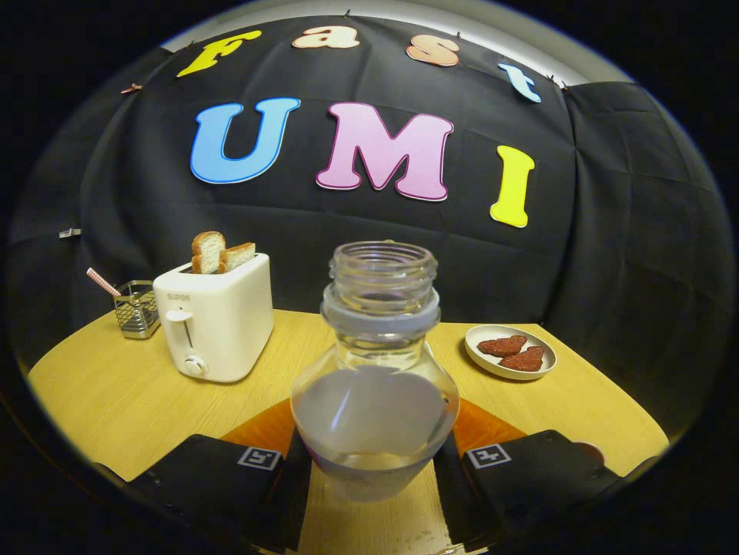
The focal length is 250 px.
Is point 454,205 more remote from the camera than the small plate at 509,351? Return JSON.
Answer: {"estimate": true}
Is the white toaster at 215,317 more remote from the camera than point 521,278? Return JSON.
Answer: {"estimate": false}
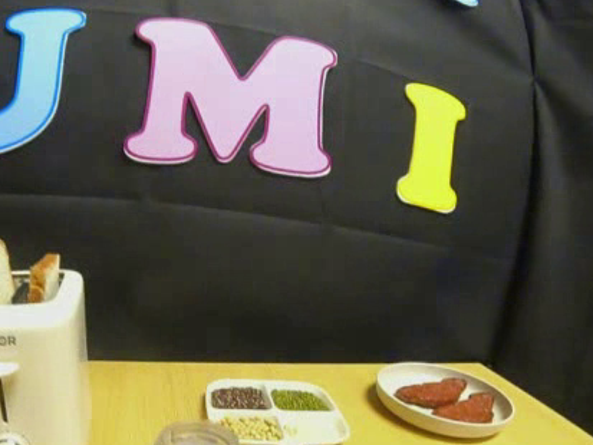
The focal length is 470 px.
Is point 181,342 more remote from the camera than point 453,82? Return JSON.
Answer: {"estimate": false}
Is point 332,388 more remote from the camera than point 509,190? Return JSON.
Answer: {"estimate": false}
